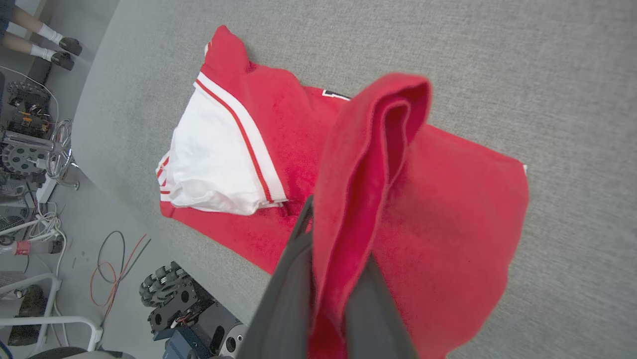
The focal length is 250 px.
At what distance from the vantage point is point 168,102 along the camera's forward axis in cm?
29.3

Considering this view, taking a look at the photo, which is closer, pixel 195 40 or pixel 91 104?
pixel 195 40

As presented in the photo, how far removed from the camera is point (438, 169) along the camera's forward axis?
0.482 ft

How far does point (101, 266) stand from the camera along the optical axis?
102.3cm

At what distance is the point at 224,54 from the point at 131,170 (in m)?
0.217

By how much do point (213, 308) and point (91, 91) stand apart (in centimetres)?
46.3

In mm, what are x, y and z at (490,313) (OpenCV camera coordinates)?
(101, 79, 139)

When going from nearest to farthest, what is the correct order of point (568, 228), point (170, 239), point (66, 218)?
point (568, 228)
point (170, 239)
point (66, 218)

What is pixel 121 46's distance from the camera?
1.245ft

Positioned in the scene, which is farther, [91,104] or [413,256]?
[91,104]

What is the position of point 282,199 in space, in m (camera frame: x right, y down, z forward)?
(-0.027, 0.017, 0.197)

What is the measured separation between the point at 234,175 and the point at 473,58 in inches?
7.78

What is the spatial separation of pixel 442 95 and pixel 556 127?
0.213 ft

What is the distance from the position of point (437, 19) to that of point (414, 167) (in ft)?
0.362

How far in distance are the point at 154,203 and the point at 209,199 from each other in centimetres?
13.0

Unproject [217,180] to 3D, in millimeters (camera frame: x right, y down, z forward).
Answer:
(-89, 1, 218)

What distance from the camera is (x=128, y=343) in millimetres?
877

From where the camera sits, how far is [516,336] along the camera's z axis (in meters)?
0.133

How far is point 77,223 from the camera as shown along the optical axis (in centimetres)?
118.5

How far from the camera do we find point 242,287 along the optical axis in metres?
0.228

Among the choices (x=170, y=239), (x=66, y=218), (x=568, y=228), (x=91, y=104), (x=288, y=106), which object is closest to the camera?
(x=568, y=228)

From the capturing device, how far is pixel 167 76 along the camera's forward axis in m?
0.301
